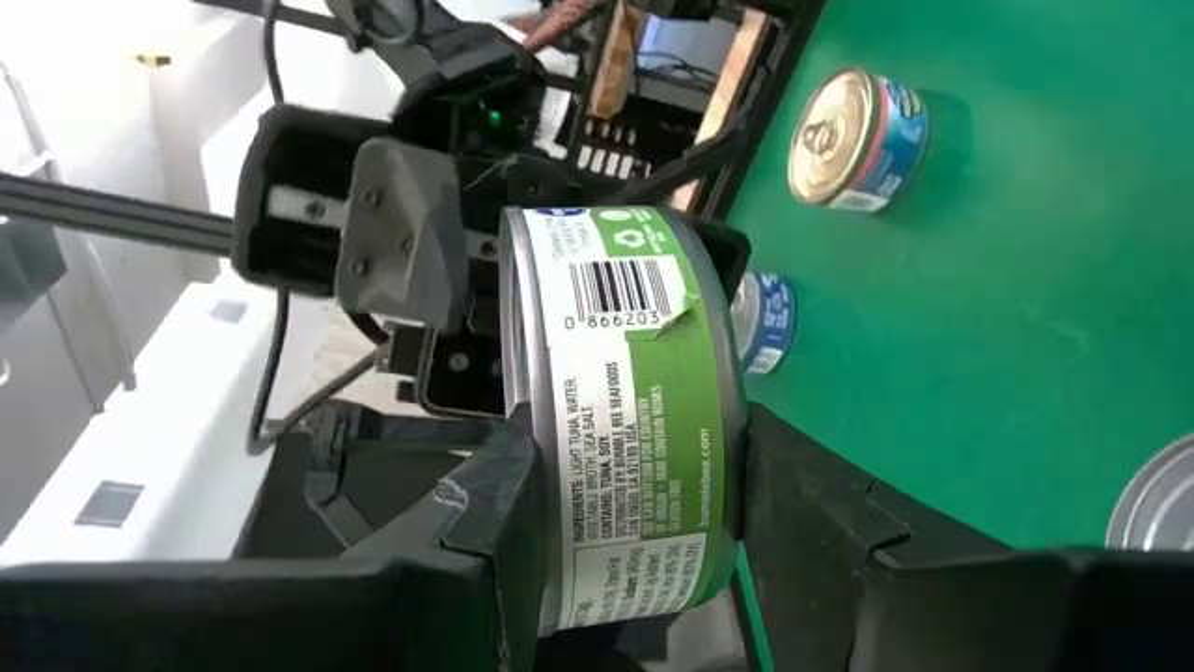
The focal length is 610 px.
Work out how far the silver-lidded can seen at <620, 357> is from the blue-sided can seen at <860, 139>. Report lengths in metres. about 0.316m
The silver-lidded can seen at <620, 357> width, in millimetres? about 33mm
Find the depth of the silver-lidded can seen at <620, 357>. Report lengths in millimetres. about 94mm
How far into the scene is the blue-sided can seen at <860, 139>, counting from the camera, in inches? about 13.7in
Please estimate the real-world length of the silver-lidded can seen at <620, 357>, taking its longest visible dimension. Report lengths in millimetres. about 71mm
